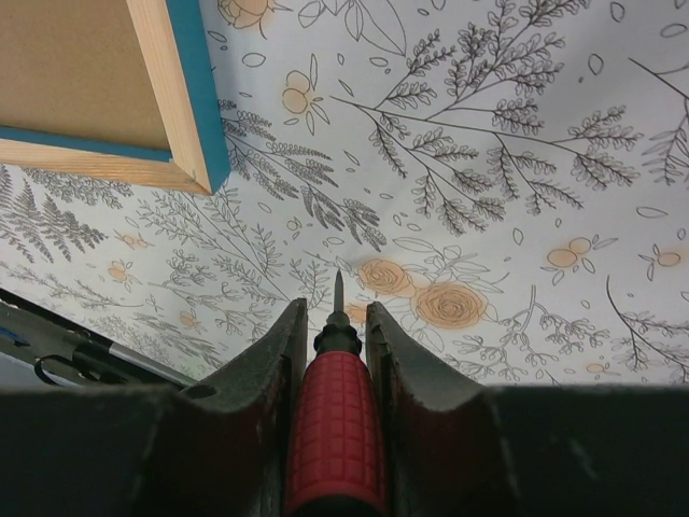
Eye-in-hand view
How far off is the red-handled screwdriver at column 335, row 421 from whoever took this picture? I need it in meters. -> I'd say 0.092 meters.
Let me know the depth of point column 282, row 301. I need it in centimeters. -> Roughly 26.7 centimeters from the viewpoint.
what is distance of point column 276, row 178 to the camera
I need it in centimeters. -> Maybe 19.9 centimeters.
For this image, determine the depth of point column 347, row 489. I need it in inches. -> It's about 3.0 inches away.
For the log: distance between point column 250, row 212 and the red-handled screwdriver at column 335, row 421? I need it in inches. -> I'd say 5.8 inches.
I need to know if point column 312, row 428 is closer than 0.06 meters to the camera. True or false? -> False.
